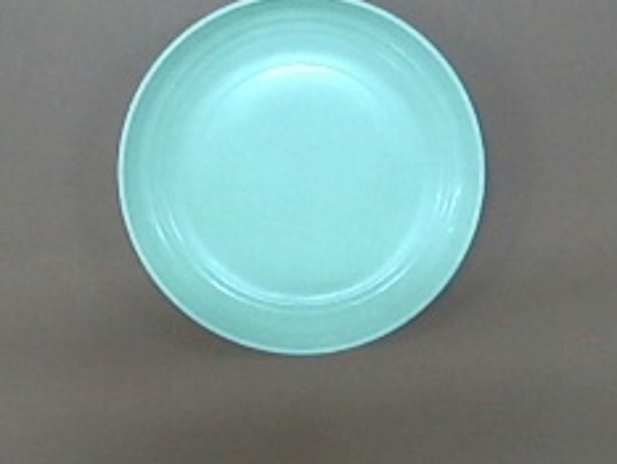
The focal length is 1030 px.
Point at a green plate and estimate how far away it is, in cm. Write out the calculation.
Pixel: (300, 139)
Opposite edges: (120, 172), (483, 172)
Apparent size = 483 - 120 = 363 px
Actual size: about 19.6 cm
Depth = focal length * actual size / apparent size = 1030 * 19.6 / 363 = 55.6 cm
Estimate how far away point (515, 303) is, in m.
0.587
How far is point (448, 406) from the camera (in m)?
0.596
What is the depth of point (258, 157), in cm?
57.5
